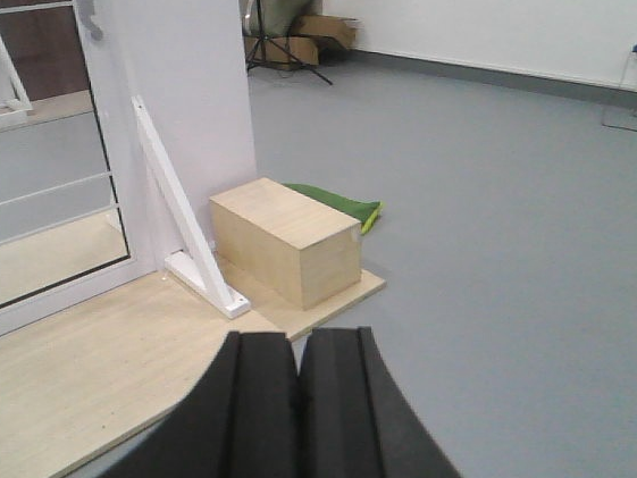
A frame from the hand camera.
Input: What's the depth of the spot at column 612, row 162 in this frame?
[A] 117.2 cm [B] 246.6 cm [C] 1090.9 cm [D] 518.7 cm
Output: [B]
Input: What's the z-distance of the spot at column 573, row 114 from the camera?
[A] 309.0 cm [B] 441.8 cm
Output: [A]
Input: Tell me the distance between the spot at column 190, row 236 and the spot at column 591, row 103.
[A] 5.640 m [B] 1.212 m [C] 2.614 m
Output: [C]
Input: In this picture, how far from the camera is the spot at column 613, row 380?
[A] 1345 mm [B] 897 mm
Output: [A]
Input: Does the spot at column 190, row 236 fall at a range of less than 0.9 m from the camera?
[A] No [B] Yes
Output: [A]
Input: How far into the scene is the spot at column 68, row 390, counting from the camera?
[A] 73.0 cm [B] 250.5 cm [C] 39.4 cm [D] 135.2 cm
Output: [D]
